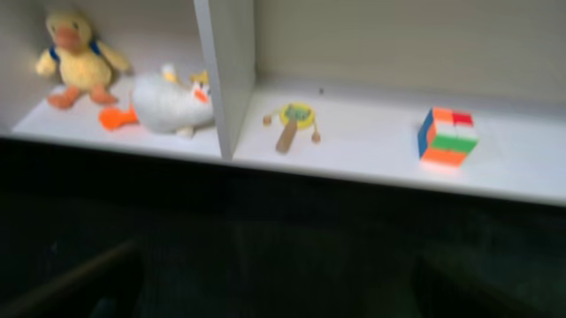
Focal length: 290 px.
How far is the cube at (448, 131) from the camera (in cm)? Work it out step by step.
Physical size ≈ 7.0 cm
Opposite edges: (443, 164), (453, 110)
Apparent size = √((453 - 443)² + (164 - 110)²) = 55 px
Depth = focal length × physical size / apparent size = 290 × 7.0 / 55 = 36.9 cm
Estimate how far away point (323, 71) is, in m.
0.493
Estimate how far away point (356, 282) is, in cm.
36.8
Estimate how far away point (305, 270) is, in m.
0.375
